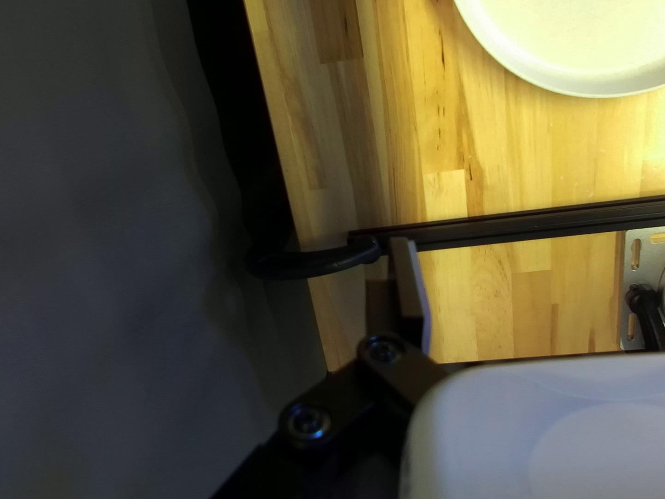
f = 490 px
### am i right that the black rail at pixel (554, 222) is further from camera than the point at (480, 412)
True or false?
True

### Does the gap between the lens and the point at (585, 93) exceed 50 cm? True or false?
False

